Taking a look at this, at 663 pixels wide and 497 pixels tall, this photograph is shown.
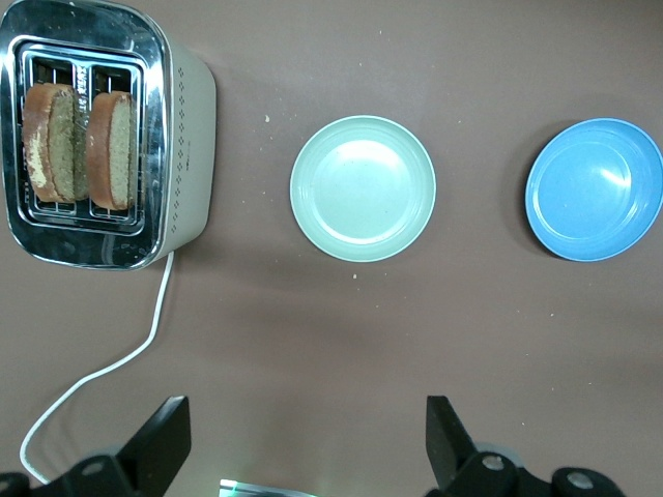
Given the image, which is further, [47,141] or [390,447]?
[390,447]

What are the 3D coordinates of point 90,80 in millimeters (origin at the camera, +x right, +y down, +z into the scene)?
(-223, -158, 363)

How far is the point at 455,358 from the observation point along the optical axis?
2.067 ft

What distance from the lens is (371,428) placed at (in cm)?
65.3

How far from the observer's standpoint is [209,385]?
0.628 meters

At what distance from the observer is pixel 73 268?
583 millimetres

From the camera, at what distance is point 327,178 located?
557 millimetres

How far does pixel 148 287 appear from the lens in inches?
23.27

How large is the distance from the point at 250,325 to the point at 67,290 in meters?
0.273

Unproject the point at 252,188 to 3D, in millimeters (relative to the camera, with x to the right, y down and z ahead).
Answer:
(-116, -90, 565)

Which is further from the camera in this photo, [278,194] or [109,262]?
[278,194]

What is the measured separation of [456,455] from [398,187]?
0.474m

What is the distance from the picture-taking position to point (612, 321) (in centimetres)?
62.3

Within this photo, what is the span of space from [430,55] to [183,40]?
0.327m

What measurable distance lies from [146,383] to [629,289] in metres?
0.763

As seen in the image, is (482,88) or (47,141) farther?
(482,88)

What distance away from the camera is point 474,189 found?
574 mm
